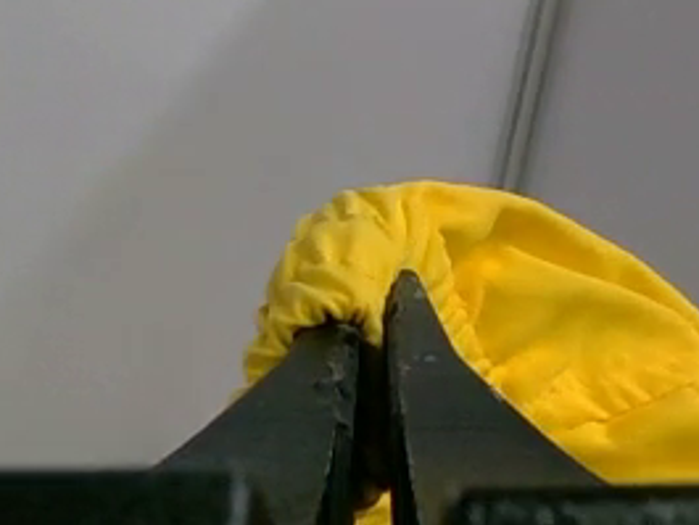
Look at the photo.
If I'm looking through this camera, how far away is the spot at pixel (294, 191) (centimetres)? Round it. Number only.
99
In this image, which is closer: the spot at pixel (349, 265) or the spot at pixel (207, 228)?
spot at pixel (349, 265)
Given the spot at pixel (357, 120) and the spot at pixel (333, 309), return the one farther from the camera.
spot at pixel (357, 120)
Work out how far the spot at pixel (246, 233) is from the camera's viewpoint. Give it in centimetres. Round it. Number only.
98
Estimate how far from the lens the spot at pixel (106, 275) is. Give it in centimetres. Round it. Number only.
89
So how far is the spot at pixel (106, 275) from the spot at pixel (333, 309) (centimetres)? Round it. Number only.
80
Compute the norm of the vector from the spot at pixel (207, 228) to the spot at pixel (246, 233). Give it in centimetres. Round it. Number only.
5
